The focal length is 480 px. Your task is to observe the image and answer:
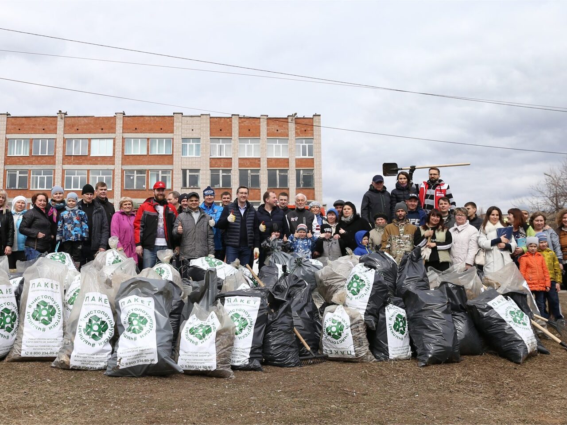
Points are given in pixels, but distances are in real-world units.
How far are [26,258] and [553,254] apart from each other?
23.1ft

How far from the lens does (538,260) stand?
625 centimetres

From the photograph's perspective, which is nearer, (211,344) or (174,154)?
(211,344)

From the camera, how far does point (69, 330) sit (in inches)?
166

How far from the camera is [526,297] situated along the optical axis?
543 cm

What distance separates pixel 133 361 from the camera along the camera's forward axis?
12.7ft

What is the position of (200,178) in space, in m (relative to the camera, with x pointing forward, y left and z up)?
(32.84, 5.70, 2.32)

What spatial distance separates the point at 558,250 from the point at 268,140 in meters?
27.7

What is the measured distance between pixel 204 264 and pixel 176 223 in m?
1.18

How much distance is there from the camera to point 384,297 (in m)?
5.04

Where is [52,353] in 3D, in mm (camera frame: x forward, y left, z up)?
(4320, 2076, -1268)

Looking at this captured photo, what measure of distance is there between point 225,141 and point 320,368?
29.8 m

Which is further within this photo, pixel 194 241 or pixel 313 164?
pixel 313 164

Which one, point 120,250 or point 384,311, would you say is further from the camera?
point 120,250

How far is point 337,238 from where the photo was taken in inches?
268

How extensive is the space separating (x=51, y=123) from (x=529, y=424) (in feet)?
118

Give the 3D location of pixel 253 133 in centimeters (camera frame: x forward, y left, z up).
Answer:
(3331, 210, 545)

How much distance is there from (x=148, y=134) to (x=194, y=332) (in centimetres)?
3079

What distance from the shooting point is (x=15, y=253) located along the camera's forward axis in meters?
6.51

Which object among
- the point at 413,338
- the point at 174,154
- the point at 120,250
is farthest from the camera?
the point at 174,154

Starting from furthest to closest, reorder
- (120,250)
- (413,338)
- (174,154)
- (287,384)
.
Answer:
1. (174,154)
2. (120,250)
3. (413,338)
4. (287,384)

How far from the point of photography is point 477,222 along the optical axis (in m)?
7.20

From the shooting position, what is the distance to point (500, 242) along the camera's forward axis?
20.7ft
